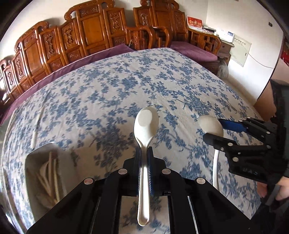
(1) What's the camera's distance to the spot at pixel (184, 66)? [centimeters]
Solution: 40.3 cm
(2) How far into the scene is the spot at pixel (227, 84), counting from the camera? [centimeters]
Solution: 120.7 cm
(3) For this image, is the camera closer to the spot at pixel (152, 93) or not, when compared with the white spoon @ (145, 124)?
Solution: No
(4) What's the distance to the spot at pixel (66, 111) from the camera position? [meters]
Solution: 0.266 m
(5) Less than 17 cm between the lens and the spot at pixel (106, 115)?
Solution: No
